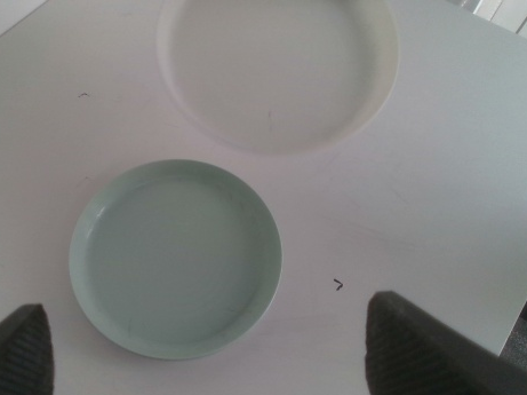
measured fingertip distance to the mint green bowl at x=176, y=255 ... 36.5 cm
